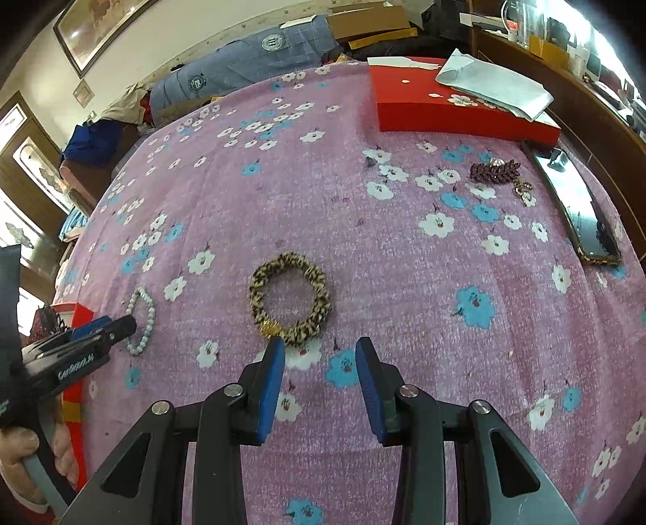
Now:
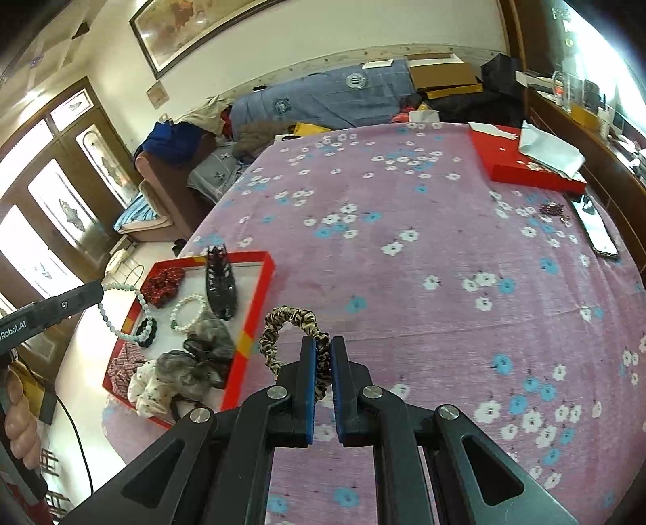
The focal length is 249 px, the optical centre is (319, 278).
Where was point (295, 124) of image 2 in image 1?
[211, 100]
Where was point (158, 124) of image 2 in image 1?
[77, 127]
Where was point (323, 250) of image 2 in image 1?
[122, 293]
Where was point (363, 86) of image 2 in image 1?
[281, 47]
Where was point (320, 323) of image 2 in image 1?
[111, 396]
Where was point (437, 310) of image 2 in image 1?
hidden
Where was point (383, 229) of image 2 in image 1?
[178, 253]
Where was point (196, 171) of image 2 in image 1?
[117, 168]
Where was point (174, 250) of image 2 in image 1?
hidden
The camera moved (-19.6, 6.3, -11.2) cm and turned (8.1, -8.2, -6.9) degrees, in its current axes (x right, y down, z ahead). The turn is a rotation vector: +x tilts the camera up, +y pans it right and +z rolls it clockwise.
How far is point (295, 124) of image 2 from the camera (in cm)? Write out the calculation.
Match in image 1: (211, 100)
Lens distortion: too large to triangulate
Depth by eye ≈ 145.4 cm
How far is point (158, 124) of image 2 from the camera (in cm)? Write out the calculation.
Match in image 1: (77, 127)
Lens distortion: too large to triangulate
Depth by eye ≈ 129.3 cm
